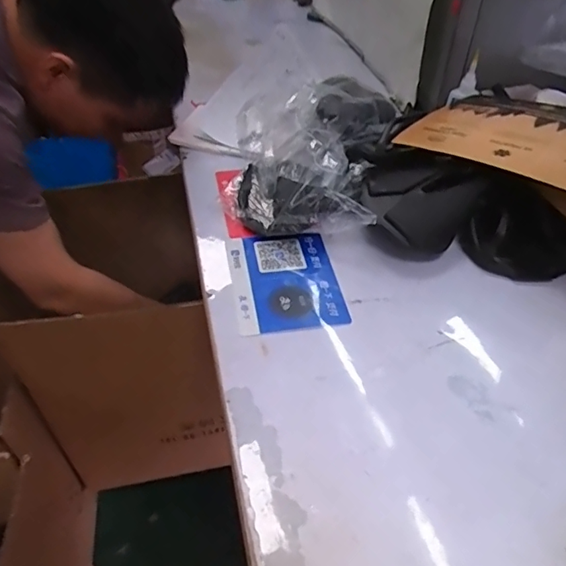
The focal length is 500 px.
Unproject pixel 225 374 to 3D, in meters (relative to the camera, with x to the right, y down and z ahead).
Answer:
(-0.054, 0.086, 0.474)

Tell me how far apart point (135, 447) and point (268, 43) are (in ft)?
2.491

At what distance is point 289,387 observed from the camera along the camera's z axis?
464 millimetres

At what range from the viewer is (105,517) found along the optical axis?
1084mm

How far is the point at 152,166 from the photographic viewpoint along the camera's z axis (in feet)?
5.610

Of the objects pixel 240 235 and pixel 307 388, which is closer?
pixel 307 388

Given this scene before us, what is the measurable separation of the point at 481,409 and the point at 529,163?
0.273m

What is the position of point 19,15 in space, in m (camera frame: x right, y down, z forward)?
(-0.315, -0.320, 0.604)

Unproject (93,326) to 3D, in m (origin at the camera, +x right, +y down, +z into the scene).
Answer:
(-0.271, 0.063, 0.723)

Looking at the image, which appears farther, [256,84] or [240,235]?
[256,84]

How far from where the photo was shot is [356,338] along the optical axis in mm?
505

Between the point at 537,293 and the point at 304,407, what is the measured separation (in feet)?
1.013

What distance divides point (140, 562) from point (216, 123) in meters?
0.887

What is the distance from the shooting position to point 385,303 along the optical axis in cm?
54.0

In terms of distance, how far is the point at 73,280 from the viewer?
0.713 metres

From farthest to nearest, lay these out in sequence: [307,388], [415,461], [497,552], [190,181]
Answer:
[190,181] → [307,388] → [415,461] → [497,552]

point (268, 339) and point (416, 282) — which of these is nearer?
point (268, 339)

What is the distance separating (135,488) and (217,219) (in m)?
0.720

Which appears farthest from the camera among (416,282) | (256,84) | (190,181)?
(256,84)

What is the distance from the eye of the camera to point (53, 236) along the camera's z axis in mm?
661

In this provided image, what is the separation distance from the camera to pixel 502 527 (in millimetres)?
385

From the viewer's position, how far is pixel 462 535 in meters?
0.380

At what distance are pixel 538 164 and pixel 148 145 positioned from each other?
1421 mm
